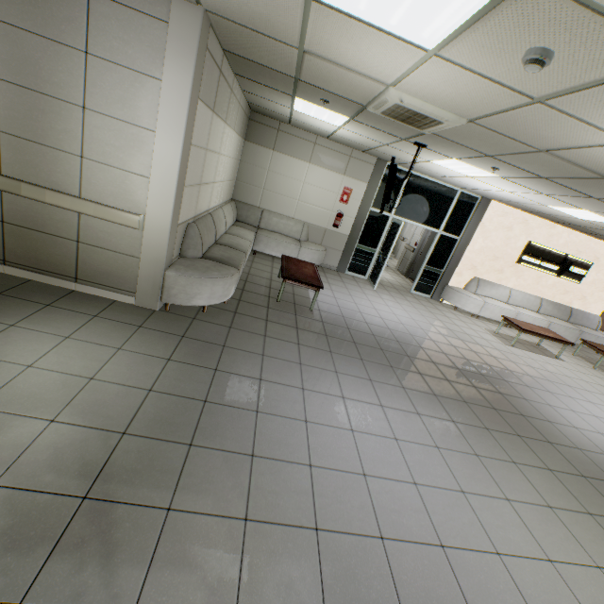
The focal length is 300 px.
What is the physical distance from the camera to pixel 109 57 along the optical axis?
9.86 feet

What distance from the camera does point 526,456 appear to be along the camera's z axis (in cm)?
363

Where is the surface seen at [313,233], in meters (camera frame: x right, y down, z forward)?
(0.34, -2.00, 8.81)

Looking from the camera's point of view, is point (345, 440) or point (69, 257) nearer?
point (345, 440)

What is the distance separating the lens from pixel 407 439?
10.6ft

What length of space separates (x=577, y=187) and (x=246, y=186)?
6879mm

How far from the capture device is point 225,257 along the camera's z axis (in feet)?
16.3

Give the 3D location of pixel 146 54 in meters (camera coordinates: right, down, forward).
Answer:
(-1.55, -2.47, 3.01)

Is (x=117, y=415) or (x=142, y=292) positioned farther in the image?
(x=142, y=292)

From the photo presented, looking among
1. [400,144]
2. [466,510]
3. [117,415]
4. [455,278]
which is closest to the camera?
[117,415]

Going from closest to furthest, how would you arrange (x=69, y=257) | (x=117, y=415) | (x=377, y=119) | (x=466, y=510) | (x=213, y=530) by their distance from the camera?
(x=213, y=530) → (x=117, y=415) → (x=466, y=510) → (x=69, y=257) → (x=377, y=119)

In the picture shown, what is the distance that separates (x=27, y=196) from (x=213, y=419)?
328 centimetres

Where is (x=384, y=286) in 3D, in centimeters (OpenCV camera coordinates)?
(257, -48, 938)

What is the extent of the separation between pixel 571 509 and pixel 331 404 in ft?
8.51

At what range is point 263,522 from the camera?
6.68 ft

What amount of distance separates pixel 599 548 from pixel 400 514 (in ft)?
6.50

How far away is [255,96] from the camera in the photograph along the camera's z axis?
19.1 ft

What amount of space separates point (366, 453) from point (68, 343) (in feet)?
10.2

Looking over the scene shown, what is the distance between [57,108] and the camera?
3.14 metres

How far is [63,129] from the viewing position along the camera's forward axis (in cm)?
321

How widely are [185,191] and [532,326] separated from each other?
29.8 ft

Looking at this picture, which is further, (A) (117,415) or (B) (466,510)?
(B) (466,510)

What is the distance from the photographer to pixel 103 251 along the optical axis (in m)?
3.73
